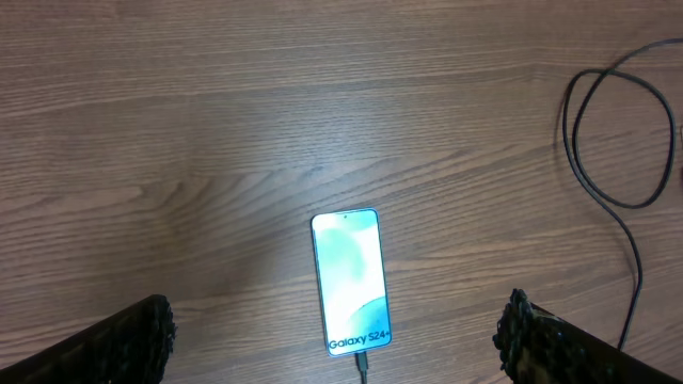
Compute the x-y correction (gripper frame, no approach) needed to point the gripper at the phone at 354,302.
It's 1.4 centimeters right and 21.0 centimeters down in the gripper's frame.
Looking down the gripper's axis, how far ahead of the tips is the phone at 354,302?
22.5 centimeters or so.
